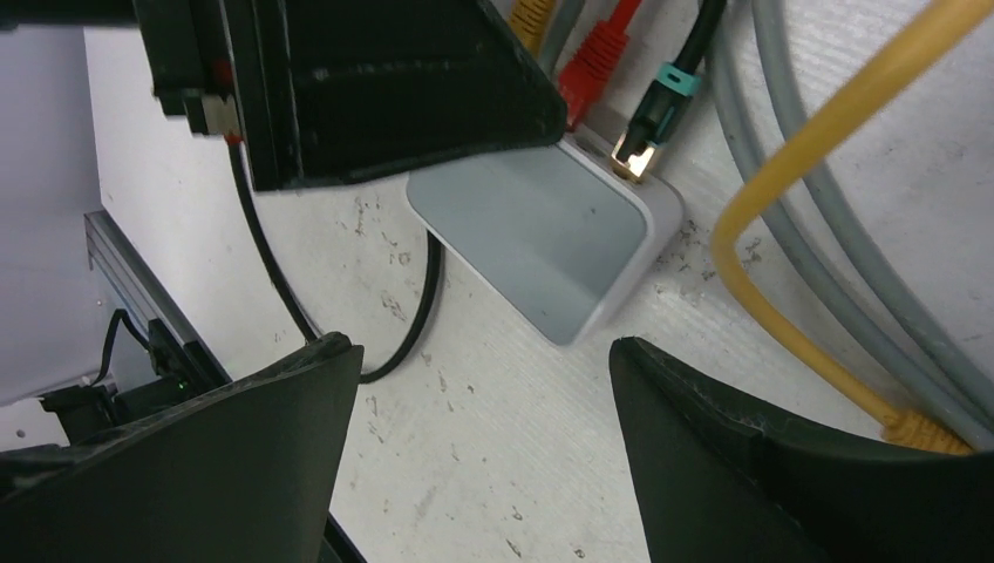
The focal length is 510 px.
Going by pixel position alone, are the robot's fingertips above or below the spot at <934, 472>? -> Above
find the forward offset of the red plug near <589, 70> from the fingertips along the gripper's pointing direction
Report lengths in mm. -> 77 mm
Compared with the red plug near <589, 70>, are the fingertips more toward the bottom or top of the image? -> Bottom
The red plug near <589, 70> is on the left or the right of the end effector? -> Right
